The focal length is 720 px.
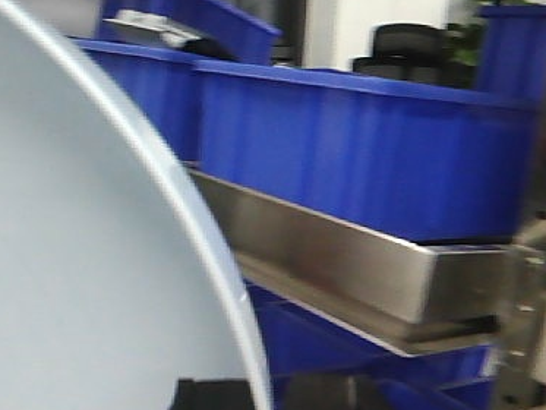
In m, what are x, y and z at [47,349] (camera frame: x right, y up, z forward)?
(-0.043, -0.028, 0.136)

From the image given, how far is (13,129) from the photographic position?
13.0 centimetres

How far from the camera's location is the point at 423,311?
0.696m

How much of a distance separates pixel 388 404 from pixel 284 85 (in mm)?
754

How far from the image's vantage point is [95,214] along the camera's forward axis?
0.130 metres

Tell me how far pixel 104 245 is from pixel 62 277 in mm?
11

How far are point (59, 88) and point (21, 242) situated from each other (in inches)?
1.29

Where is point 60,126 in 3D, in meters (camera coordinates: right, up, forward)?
(-0.037, 0.014, 0.126)

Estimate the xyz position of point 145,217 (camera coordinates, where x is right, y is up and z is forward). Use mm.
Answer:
(-22, -2, 125)

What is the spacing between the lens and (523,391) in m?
0.694

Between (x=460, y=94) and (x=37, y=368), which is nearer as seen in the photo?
(x=37, y=368)

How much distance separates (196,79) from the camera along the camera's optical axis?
99.2 cm

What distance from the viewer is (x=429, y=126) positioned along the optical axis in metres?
0.776

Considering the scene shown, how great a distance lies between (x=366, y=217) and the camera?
77.5 centimetres

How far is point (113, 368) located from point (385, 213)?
0.662 metres

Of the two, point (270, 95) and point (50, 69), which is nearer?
point (50, 69)

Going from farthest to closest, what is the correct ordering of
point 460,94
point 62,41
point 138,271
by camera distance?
point 460,94
point 138,271
point 62,41

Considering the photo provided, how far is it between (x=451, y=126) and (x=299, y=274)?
234mm

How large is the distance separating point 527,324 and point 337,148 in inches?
10.53

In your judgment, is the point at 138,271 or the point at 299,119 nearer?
the point at 138,271

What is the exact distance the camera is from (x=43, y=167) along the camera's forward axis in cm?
13.1

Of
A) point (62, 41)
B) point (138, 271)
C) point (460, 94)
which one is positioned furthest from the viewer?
point (460, 94)

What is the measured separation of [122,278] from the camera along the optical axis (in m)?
0.130
